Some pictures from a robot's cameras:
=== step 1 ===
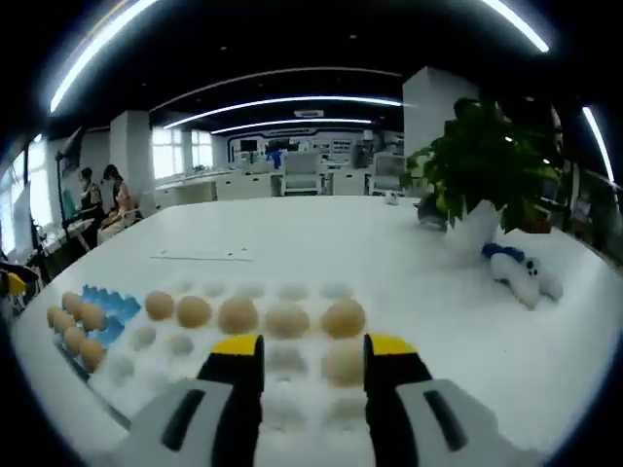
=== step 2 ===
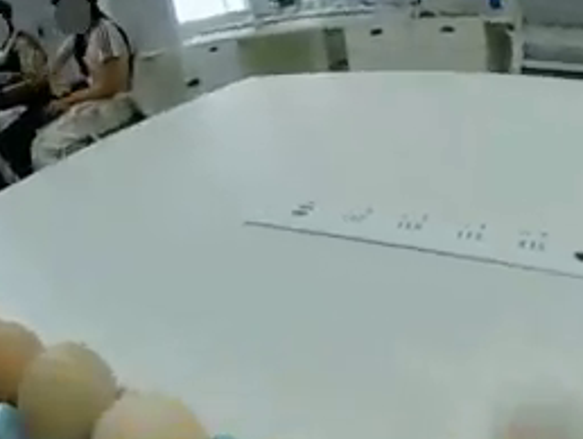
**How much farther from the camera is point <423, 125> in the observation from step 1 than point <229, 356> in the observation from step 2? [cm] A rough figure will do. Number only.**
215

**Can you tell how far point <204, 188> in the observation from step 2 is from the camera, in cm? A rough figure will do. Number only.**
44

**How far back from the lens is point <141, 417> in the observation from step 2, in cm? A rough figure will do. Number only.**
13

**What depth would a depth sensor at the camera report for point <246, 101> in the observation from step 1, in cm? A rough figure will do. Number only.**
382

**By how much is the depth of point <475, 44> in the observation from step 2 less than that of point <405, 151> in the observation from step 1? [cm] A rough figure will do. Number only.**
95

